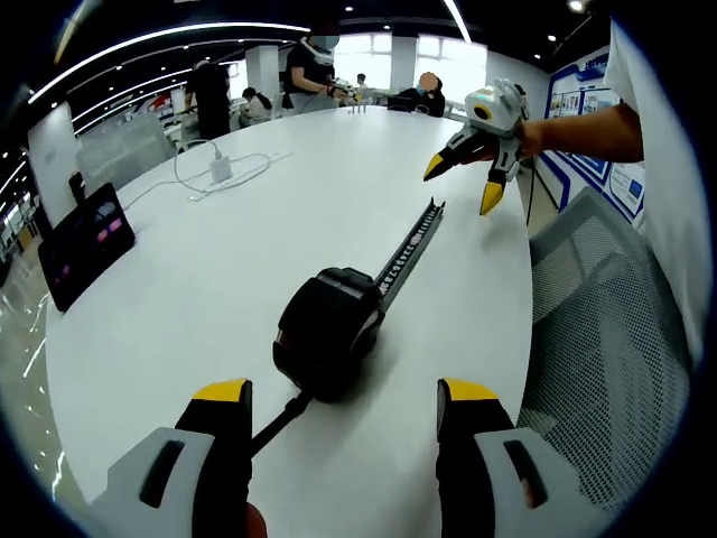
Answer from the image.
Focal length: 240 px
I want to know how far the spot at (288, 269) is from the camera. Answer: Depth: 26.5 centimeters.
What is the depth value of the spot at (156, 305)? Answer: That's 21.6 centimeters.
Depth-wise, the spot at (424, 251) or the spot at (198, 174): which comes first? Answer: The spot at (424, 251) is closer.
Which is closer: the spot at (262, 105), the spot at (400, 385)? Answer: That would be the spot at (400, 385).
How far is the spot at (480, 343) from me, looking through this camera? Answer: Roughly 20.3 centimeters from the viewpoint.
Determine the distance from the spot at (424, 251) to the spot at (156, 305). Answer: It comes to 34.9 centimeters.
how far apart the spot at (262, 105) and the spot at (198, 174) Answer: Around 251.8 centimeters, point to point.
